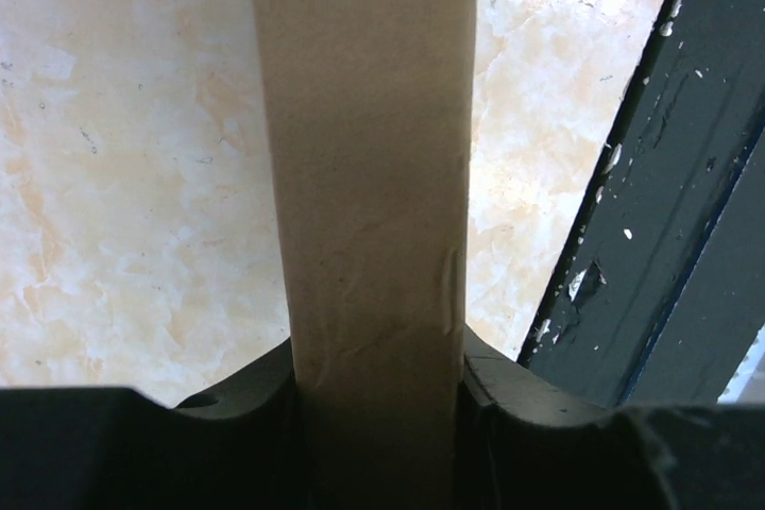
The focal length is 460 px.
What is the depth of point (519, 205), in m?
0.224
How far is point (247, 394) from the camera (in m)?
0.078
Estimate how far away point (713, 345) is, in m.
0.247
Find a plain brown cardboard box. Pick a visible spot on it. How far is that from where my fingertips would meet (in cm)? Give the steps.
Where the fingertips would meet: pixel (384, 314), depth ≈ 14.9 cm
Plain brown cardboard box: pixel (366, 58), depth ≈ 7.0 cm
Ahead = object depth − fingertip depth = 7.0 − 14.9 = -7.9 cm
Right of the fingertips ≈ -0.3 cm
Down from the fingertips ≈ -4.9 cm
Distance = √(ahead² + right² + down²) = √((-7.9)² + (-0.3)² + (-4.9)²) = 9.3 cm
